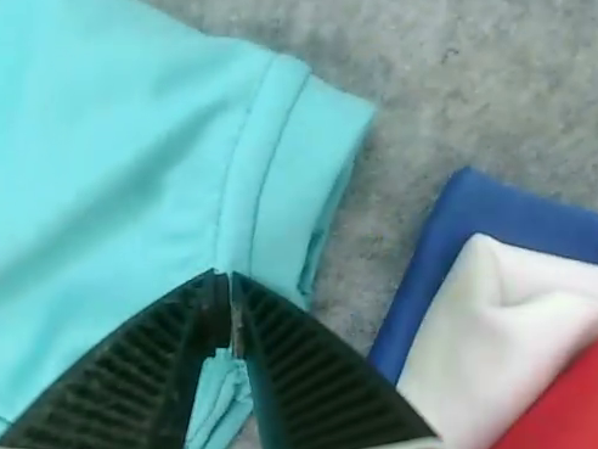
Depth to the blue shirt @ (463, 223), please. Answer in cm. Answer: 13.5 cm
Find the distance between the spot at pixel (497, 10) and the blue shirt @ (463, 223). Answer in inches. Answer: 1.9 in
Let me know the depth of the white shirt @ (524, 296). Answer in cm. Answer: 12.6 cm
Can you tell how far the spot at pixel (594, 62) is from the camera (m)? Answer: 0.131 m
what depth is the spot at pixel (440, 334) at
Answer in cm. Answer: 13.2 cm
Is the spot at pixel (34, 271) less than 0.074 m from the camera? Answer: No
